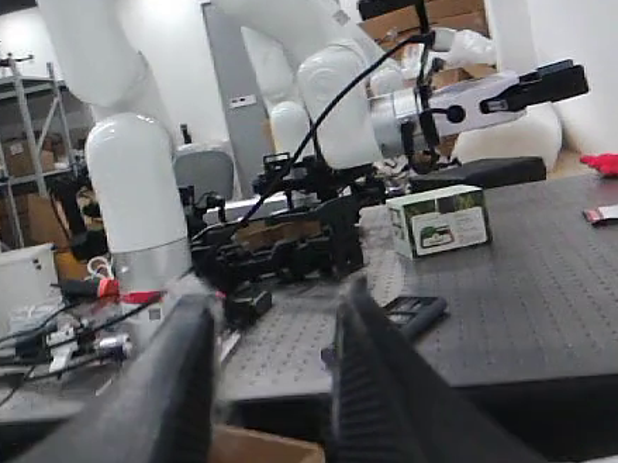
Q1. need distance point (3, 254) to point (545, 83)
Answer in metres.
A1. about 3.43 meters

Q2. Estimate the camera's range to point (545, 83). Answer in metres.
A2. about 0.72 meters

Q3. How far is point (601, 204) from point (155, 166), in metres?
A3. about 0.90 meters

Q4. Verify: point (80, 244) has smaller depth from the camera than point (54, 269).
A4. yes

